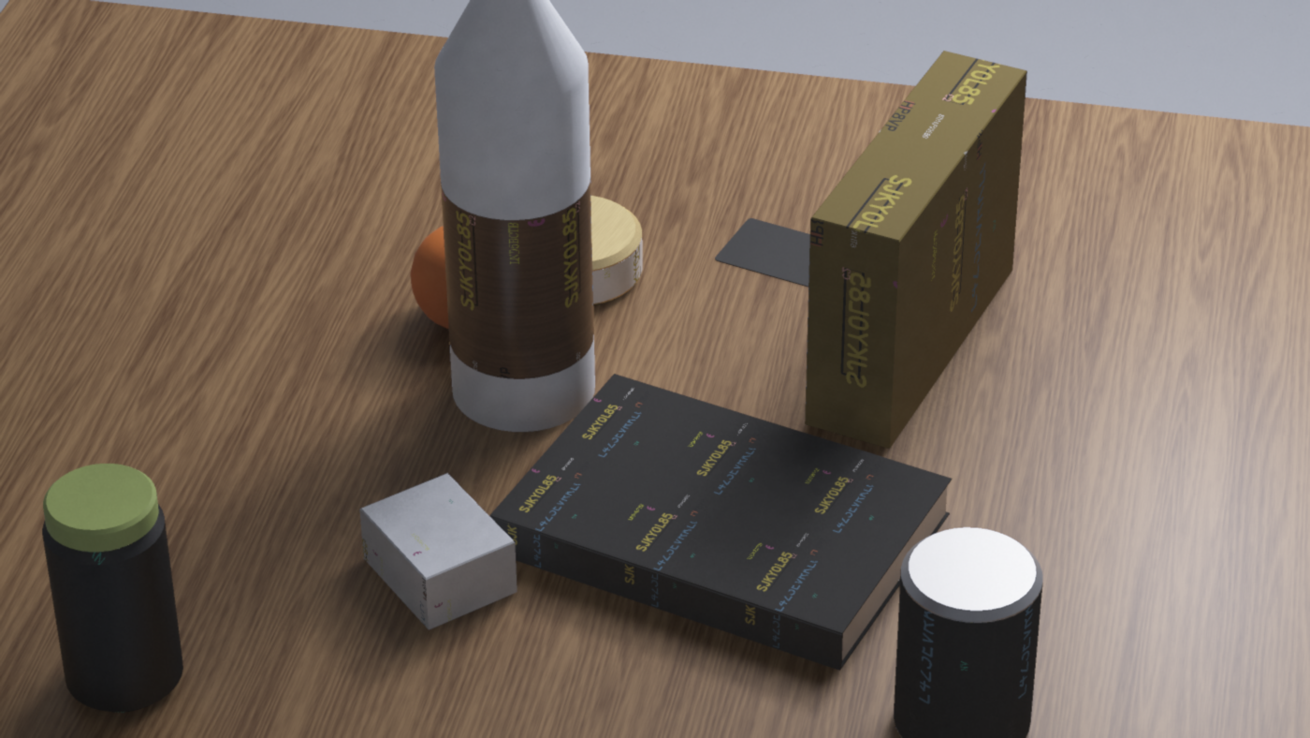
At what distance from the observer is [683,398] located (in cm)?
193.2

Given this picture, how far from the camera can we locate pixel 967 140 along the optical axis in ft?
6.32

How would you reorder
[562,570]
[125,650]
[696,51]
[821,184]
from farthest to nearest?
[696,51] → [821,184] → [562,570] → [125,650]

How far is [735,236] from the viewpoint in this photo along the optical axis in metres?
2.11

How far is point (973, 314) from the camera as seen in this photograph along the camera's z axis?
6.642 ft

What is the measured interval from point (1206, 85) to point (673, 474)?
196.2 cm

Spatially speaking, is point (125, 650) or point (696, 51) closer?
point (125, 650)

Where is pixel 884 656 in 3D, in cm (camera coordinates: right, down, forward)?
(12.7, 16.0, 178.7)

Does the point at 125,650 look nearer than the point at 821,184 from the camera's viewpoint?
Yes

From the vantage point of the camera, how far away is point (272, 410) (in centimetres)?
197.0

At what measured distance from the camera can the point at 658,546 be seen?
1.82 m

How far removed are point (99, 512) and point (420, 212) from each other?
1.662 feet

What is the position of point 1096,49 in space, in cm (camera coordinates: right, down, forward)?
(51.5, -37.3, 376.0)

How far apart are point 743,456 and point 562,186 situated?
191 mm

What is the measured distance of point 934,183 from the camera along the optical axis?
189.1 cm

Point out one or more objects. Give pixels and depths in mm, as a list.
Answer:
- book (723, 519): 1841 mm
- can (967, 637): 1658 mm

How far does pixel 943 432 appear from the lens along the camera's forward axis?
1.95m

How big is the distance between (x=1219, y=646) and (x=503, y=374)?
0.45 meters
